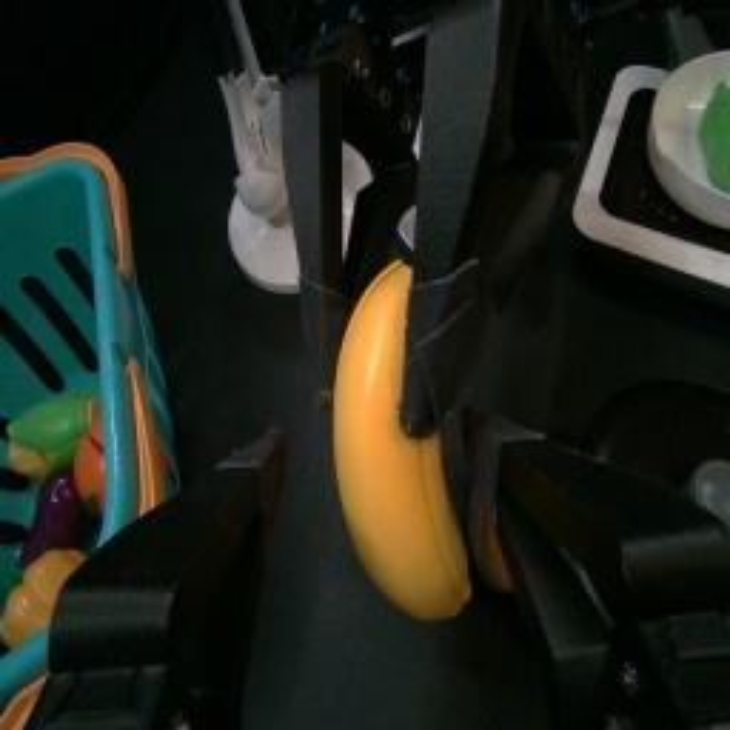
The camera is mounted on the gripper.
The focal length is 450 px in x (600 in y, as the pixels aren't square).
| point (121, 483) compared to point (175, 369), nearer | point (121, 483) |
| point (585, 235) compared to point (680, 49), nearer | point (585, 235) |
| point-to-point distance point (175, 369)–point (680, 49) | 50.0cm |
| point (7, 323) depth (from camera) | 36.2cm |
